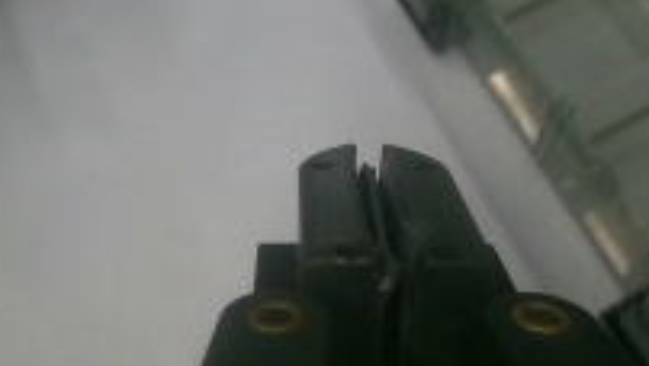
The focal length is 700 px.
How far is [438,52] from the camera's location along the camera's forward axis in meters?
0.228

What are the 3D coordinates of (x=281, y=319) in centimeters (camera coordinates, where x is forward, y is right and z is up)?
(7.0, -0.4, -1.4)

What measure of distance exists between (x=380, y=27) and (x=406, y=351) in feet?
0.568

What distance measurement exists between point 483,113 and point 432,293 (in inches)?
6.07

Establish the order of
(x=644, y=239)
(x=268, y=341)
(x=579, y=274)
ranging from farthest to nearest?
1. (x=579, y=274)
2. (x=644, y=239)
3. (x=268, y=341)

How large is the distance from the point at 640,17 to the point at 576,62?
0.086 feet

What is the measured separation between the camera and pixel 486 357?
6.8cm

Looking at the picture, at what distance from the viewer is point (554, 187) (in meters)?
0.205

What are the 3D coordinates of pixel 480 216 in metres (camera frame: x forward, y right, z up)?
(0.210, 0.046, -0.010)

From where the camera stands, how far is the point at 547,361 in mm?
64

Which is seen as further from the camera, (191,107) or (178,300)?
(191,107)

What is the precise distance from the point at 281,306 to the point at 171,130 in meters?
0.168

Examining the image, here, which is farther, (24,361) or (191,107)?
(191,107)

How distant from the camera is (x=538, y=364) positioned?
0.063 meters

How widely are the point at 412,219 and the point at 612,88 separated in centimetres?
11.9

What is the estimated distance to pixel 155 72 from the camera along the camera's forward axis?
0.783 ft

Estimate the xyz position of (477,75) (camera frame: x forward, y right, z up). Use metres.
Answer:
(0.222, 0.048, 0.034)

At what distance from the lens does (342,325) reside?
7.8cm

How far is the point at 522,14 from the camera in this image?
229 millimetres

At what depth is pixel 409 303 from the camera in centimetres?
7.6

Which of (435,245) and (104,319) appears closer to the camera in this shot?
(435,245)

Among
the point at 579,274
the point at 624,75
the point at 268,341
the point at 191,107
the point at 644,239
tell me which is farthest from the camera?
the point at 191,107

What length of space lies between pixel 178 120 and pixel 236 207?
0.037m
